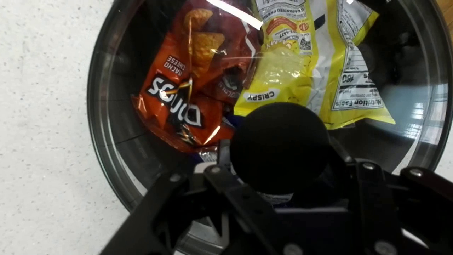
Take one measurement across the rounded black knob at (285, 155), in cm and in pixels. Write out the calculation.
Actual span ~ 5.4 cm
Opposite edges: (248, 114), (310, 182)
Span in pixels = sqrt((310 - 248)**2 + (182 - 114)**2) = 92 px
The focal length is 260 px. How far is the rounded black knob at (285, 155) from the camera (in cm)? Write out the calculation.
Distance from the camera = focal length * actual span / span in pixels = 260 * 5.4 / 92 = 15.3 cm
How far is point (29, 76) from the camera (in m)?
0.26
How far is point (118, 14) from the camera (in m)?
0.19
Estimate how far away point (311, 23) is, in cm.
19.8
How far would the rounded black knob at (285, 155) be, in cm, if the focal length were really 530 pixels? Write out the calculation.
Distance from the camera = focal length * actual span / span in pixels = 530 * 5.4 / 92 = 31.1 cm
